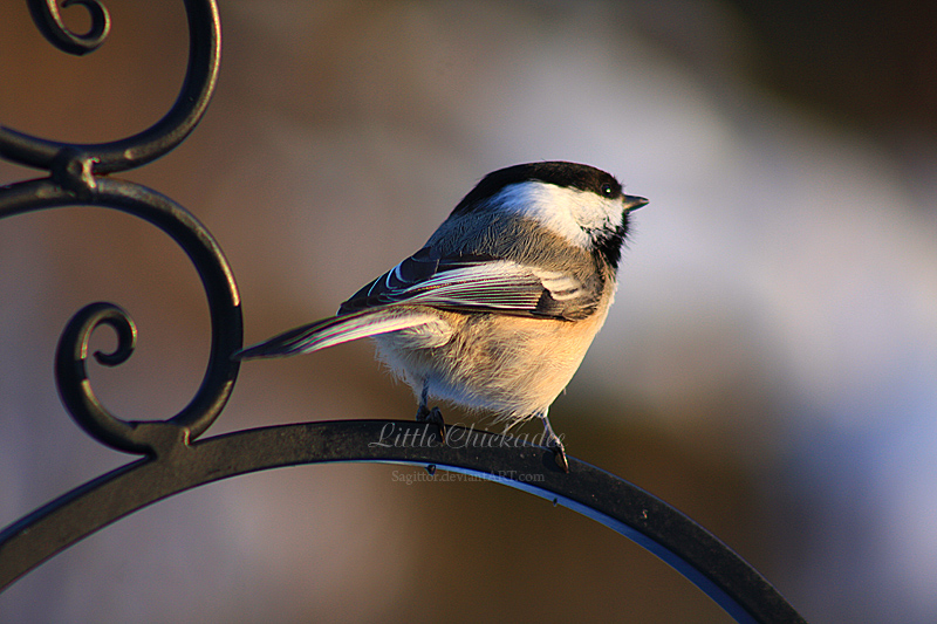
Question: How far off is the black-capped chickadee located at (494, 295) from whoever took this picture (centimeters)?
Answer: 22.5

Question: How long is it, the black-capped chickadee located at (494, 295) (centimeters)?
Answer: 11.8

